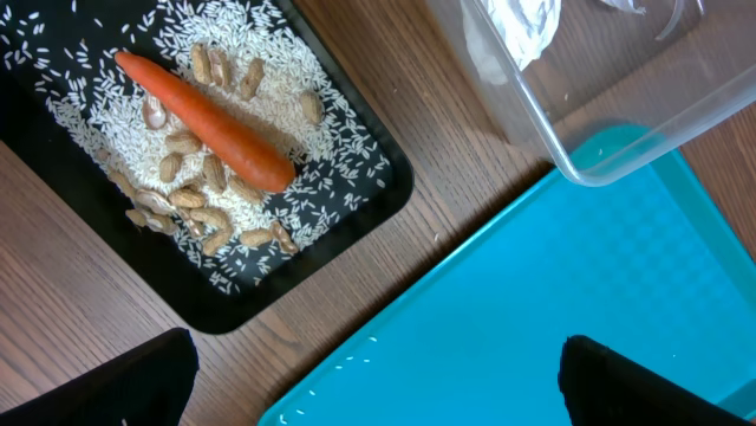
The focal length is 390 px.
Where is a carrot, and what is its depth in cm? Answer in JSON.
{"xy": [251, 155], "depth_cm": 24.7}
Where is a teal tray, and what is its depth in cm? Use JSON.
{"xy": [616, 264], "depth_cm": 31.0}
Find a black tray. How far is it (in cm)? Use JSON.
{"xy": [214, 311], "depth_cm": 28.4}
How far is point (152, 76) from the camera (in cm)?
24.3
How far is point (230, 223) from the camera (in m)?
0.281
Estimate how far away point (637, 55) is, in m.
0.273
